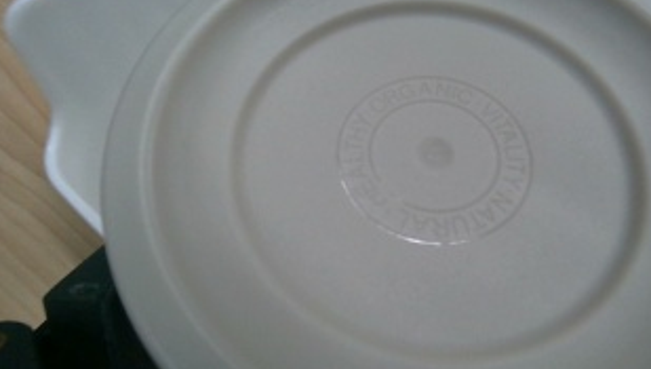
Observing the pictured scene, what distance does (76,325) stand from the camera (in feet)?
0.208

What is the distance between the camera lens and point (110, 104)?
0.180m

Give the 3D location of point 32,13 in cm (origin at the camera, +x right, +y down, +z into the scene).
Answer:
(-8.7, -5.1, 14.3)

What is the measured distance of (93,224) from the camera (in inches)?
5.77

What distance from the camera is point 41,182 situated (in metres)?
0.218

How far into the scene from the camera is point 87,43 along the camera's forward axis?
0.162m

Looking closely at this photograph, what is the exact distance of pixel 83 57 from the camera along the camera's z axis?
0.163m

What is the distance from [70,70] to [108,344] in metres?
0.128

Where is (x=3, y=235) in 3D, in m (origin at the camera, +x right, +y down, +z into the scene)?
(-0.136, 0.022, 0.205)

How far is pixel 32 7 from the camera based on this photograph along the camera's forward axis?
0.143m

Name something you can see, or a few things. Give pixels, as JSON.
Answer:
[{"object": "round lid", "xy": [447, 186]}]

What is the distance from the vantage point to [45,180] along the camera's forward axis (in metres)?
0.219
